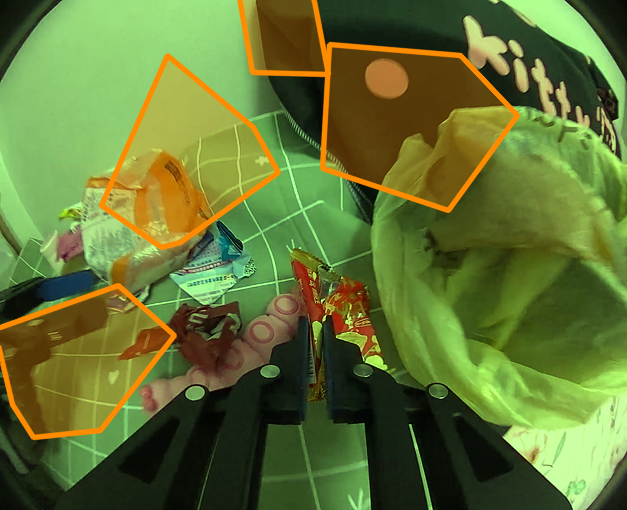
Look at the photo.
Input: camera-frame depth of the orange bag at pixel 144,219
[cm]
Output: 17.9 centimetres
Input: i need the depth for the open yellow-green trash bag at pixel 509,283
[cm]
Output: 6.7 centimetres
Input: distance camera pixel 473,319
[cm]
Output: 9.0 centimetres
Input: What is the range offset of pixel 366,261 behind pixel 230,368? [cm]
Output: 4.8 centimetres
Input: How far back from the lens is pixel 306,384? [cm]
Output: 7.6 centimetres
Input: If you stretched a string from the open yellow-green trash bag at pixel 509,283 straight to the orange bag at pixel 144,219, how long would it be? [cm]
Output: 25.5 centimetres
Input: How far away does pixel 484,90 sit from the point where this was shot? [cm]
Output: 13.2 centimetres
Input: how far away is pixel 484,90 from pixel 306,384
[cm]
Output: 25.4 centimetres
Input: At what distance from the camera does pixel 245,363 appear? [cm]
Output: 13.1 centimetres
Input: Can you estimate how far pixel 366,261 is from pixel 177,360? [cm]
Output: 16.3 centimetres
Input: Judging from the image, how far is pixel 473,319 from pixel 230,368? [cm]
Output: 13.1 centimetres
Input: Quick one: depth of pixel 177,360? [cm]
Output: 15.4 centimetres
